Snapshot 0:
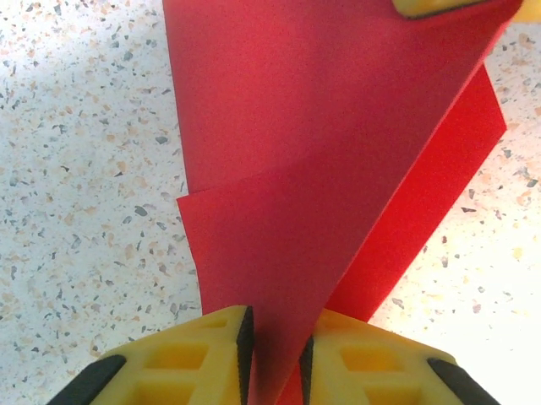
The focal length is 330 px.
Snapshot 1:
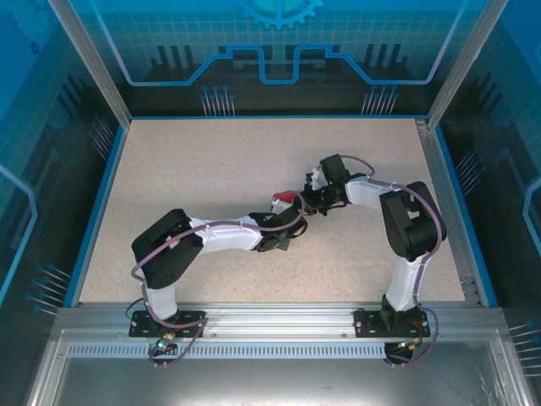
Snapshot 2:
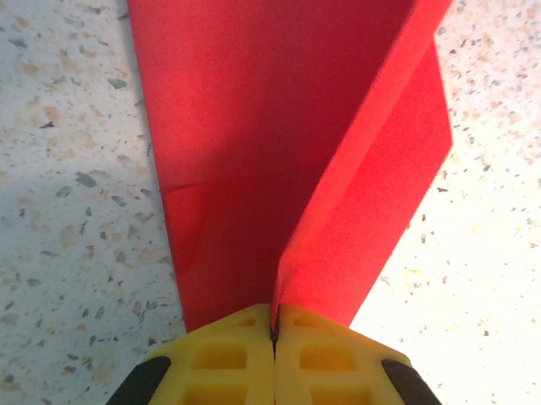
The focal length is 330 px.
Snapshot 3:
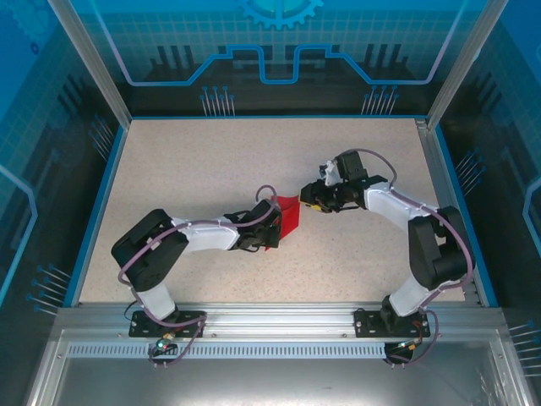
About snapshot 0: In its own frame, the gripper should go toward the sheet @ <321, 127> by 0.013 m to the right and 0.048 m up.
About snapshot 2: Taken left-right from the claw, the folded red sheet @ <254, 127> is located 0.006 m to the left.
